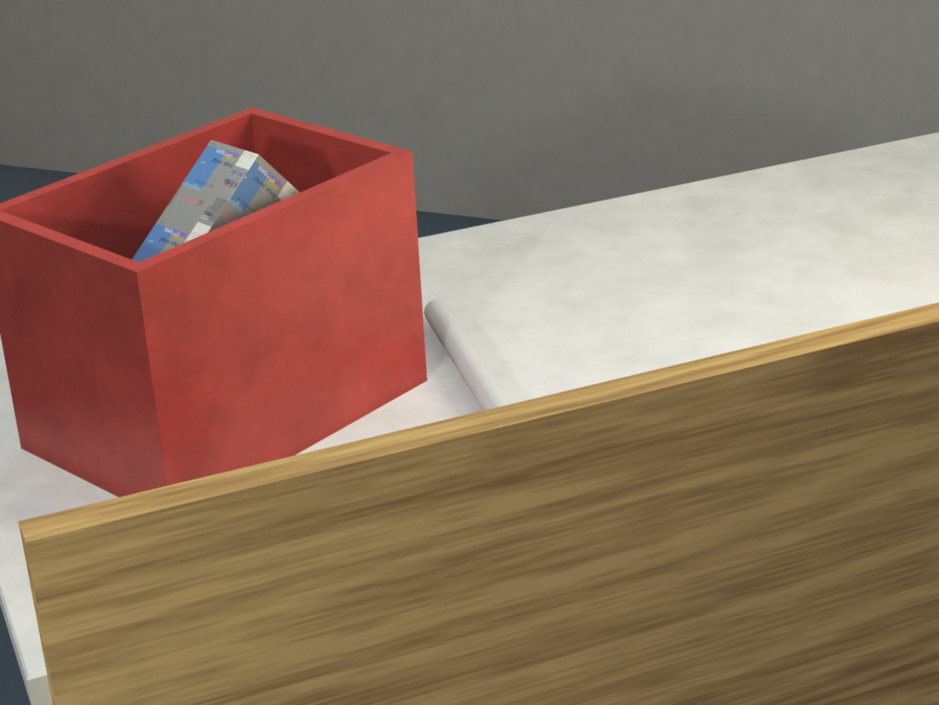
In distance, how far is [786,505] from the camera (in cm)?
101.1

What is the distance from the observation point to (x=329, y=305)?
151.8 centimetres

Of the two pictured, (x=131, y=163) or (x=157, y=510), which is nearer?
(x=157, y=510)

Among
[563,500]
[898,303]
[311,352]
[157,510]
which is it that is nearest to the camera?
[157,510]

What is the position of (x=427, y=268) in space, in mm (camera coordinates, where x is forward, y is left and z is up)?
(1863, 43, 86)

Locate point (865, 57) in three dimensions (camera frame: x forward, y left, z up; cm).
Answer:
(377.2, -82.0, 61.0)

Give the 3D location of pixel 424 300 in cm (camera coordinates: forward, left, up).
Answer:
(179.5, 4.4, 5.1)

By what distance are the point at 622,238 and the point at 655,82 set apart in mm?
2129

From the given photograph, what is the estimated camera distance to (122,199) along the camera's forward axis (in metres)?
1.563

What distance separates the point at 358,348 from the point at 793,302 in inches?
17.74

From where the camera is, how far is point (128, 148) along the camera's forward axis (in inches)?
180.15

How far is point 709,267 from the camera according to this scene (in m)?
1.833

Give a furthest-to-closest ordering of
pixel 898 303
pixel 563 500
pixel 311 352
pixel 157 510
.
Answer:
1. pixel 898 303
2. pixel 311 352
3. pixel 563 500
4. pixel 157 510

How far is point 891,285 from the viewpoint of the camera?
1776 millimetres

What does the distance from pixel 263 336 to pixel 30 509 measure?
0.236 m

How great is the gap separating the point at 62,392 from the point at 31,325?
5.9 cm

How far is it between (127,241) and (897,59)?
2.519 meters

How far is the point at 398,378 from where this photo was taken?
1.613 meters

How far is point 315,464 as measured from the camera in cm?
89.2

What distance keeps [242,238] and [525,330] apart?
38.8cm

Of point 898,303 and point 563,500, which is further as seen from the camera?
point 898,303

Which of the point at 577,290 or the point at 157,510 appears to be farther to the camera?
the point at 577,290

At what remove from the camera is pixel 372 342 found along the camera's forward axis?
1573mm
